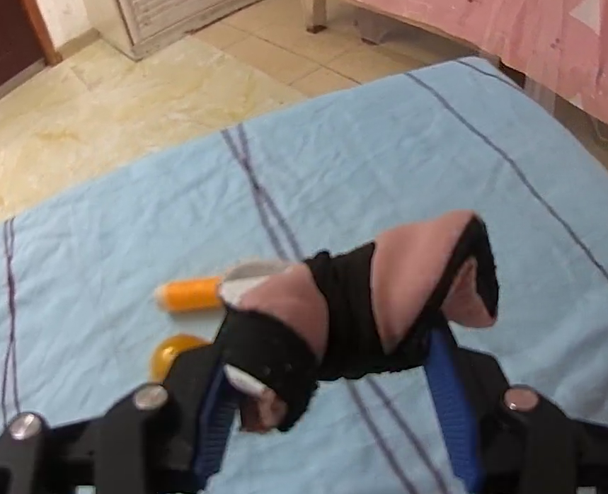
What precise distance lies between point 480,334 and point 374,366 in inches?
5.34

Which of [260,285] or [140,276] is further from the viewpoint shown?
[140,276]

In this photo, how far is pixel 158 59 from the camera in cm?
191.5

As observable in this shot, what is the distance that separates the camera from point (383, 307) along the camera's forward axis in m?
0.102

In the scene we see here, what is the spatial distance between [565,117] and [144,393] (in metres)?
1.527

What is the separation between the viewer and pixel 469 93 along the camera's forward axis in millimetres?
332

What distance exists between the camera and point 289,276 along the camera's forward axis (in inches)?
4.25

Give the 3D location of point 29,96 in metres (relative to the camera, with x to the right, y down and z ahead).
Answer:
(-1.518, -0.778, 1.937)

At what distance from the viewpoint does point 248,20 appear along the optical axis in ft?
6.652

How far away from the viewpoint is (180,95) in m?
1.699

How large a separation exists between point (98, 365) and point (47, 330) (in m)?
0.052

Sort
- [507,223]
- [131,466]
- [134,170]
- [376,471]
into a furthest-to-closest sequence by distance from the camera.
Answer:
[134,170], [507,223], [376,471], [131,466]

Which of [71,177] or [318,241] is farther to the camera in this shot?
[71,177]

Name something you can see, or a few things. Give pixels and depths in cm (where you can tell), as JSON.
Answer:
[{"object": "blue cloth", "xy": [102, 262], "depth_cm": 27.4}, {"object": "orange bottle", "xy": [191, 294], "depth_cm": 23.8}, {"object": "pink-and-black glove", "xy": [364, 312], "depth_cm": 10.2}, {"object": "orange cap", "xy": [171, 354]}]

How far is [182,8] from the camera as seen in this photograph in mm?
1928

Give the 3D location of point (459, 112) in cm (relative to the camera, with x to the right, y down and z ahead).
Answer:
(12.3, -10.7, 32.1)

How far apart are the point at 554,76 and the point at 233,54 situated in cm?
136.9

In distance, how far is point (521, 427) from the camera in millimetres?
70
